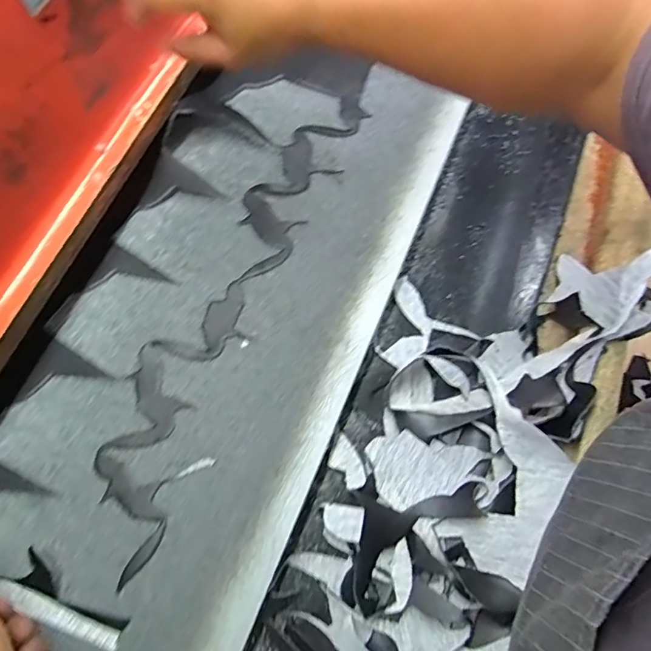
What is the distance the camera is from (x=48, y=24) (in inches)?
14.04

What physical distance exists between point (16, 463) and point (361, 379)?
0.32m

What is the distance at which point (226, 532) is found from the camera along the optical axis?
411 millimetres

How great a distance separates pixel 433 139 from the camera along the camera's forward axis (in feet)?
1.83

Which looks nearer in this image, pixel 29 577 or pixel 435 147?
pixel 29 577

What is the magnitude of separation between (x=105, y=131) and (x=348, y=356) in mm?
313

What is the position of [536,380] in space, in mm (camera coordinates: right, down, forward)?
(192, 50, 440)

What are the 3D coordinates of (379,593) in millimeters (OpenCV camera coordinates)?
(47, 231, 418)

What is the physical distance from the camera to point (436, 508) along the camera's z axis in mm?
417

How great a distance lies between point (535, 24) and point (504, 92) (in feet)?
0.14

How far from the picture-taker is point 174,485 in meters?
0.42

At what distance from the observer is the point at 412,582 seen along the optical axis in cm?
39.9

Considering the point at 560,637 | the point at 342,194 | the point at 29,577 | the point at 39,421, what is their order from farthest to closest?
1. the point at 342,194
2. the point at 39,421
3. the point at 29,577
4. the point at 560,637

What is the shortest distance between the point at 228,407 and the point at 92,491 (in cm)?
13.4

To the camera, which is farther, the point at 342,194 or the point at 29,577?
the point at 342,194

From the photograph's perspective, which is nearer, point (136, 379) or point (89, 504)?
point (89, 504)

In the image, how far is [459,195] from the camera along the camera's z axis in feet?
1.86

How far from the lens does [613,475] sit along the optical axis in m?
0.26

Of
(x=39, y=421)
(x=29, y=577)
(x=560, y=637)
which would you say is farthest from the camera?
(x=39, y=421)

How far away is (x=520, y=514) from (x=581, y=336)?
0.17m

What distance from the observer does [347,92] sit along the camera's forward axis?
22.67 inches

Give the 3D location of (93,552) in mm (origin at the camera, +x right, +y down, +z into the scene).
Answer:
(-192, 188, 400)

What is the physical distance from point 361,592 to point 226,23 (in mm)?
454
